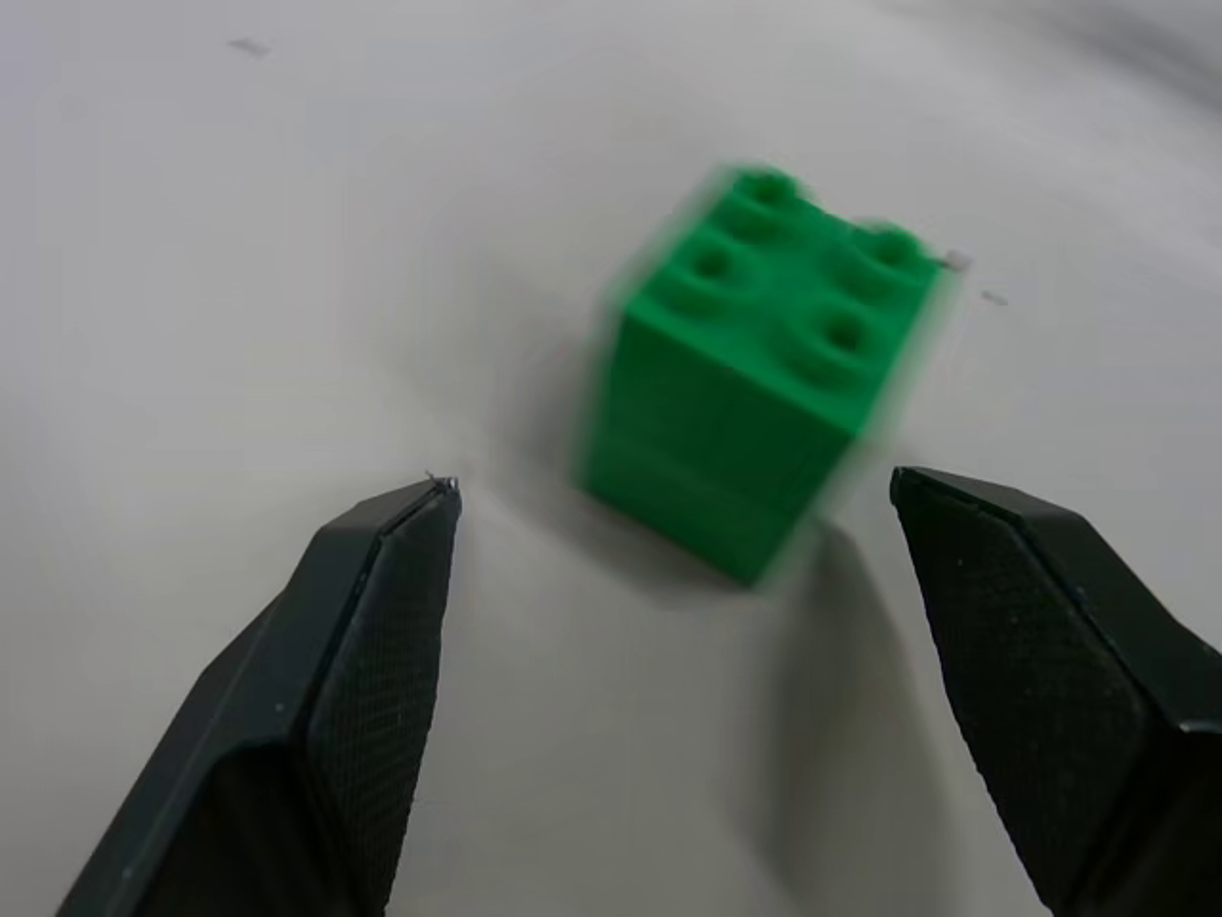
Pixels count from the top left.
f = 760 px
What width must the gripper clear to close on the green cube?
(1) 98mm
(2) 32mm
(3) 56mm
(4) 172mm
2
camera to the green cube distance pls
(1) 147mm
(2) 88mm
2
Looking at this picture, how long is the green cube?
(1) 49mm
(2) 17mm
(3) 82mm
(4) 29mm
1
